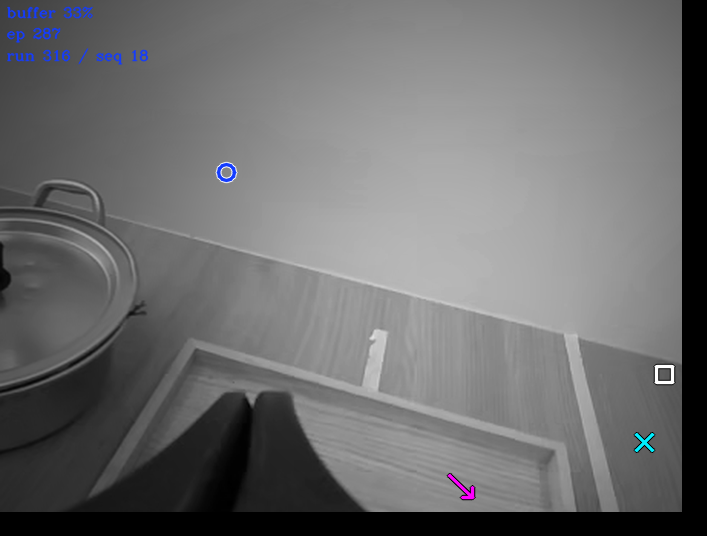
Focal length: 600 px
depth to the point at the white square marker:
50.6 centimeters
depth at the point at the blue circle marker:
50.5 centimeters
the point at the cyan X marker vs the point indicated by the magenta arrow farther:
the point at the cyan X marker
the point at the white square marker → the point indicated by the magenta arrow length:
24.6 centimeters
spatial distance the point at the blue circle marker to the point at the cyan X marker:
38.7 centimeters
